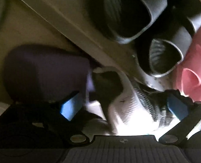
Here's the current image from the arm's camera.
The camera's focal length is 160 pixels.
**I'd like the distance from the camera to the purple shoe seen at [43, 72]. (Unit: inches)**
8.1 in

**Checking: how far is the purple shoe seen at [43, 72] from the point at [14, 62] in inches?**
2.1 in

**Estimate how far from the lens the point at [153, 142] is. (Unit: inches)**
2.4 in

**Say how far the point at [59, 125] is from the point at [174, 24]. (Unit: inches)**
9.4 in

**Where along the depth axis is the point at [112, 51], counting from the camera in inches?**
9.7 in

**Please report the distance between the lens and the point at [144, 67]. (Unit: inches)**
10.3 in

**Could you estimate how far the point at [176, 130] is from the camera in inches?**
2.7 in

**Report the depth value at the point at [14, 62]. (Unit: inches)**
8.2 in

